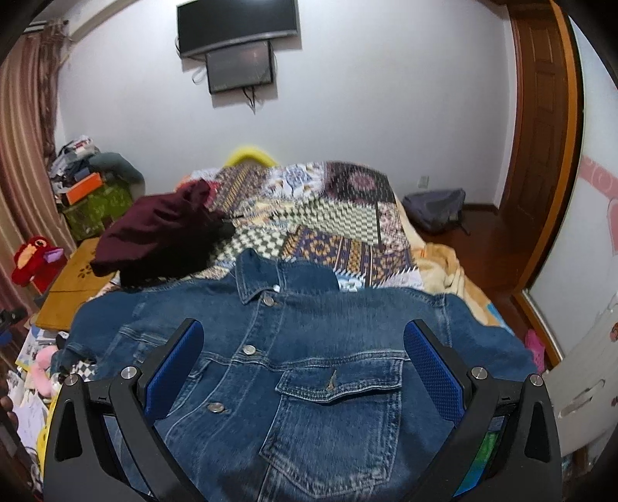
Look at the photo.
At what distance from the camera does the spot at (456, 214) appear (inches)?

53.7 in.

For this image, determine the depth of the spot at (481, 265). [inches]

45.8 in.

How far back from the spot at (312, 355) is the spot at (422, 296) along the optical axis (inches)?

1.7 in.

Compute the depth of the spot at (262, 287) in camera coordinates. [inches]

15.4 in.

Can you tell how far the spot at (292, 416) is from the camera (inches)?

7.7 in.

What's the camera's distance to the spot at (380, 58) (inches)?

40.7 in.

